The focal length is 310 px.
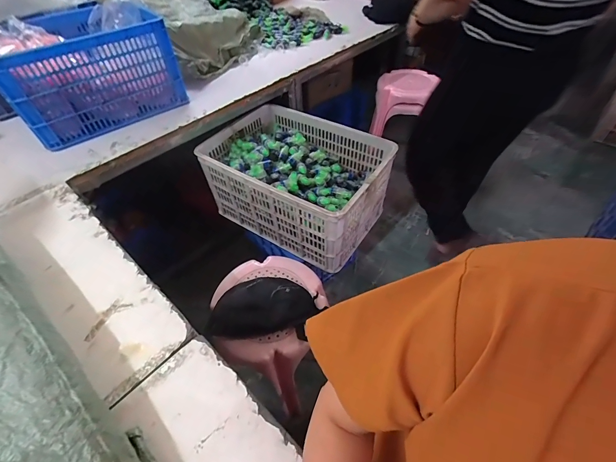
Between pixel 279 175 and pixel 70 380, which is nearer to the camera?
pixel 70 380

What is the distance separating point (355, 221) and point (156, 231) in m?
0.813

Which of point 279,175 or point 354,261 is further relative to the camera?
point 354,261

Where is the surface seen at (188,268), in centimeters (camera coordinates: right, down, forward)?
(-50.0, 15.9, 128.9)

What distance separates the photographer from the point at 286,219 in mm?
1060

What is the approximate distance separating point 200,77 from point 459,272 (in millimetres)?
1388

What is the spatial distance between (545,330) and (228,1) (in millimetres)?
2441

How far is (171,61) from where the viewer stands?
1.059m

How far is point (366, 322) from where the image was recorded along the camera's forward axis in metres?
0.251

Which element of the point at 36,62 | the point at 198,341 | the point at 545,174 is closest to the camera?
the point at 198,341

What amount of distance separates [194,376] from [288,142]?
986 mm

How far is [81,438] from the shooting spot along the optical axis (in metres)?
0.374

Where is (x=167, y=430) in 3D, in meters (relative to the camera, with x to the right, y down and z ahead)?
(-0.204, 0.292, 0.450)

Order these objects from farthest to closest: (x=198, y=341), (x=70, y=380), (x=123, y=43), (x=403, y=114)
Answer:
(x=403, y=114), (x=123, y=43), (x=198, y=341), (x=70, y=380)

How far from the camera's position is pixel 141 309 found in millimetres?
584

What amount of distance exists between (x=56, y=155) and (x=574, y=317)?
1255 mm

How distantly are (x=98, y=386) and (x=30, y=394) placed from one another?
11.5cm

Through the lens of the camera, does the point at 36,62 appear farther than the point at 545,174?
No

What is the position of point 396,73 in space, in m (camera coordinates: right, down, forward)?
(0.586, -1.048, 2.048)

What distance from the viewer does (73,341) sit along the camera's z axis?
54.6 centimetres

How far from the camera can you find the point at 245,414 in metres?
0.457

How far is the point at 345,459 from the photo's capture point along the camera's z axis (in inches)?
12.32

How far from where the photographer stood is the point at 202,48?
1.425 meters
